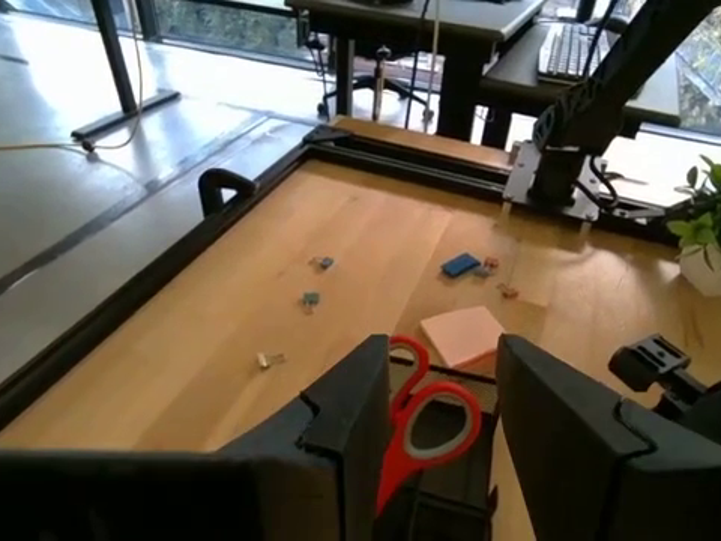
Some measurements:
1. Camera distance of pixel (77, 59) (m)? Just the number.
3.784
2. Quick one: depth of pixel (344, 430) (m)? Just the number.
0.067
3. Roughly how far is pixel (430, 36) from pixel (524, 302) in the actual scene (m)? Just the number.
0.626
